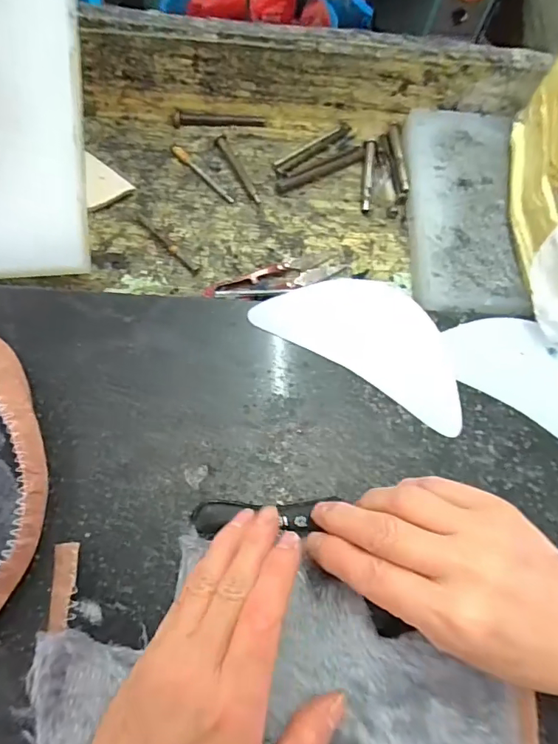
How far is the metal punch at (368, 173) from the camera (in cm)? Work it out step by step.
Opposite edges: (370, 139), (365, 215)
True size ≈ 6.7 cm
Apparent size = sqrt((370 - 365)^2 + (215 - 139)^2) = 76 px
Focal length ≈ 470 px
Depth = focal length * true size / apparent size = 470 * 6.7 / 76 = 41.4 cm
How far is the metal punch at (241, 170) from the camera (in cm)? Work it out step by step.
Opposite edges: (218, 136), (258, 206)
True size ≈ 7.0 cm
Apparent size = sqrt((258 - 218)^2 + (206 - 136)^2) = 81 px
Depth = focal length * true size / apparent size = 470 * 7.0 / 81 = 40.6 cm
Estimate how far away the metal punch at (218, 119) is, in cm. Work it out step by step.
Opposite edges: (171, 119), (264, 119)
True size ≈ 8.6 cm
Apparent size = 264 - 171 = 93 px
Depth = focal length * true size / apparent size = 470 * 8.6 / 93 = 43.5 cm
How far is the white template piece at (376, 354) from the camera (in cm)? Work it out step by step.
Opposite edges: (249, 309), (461, 432)
True size ≈ 16.8 cm
Apparent size = sqrt((461 - 249)^2 + (432 - 309)^2) = 245 px
Depth = focal length * true size / apparent size = 470 * 16.8 / 245 = 32.2 cm
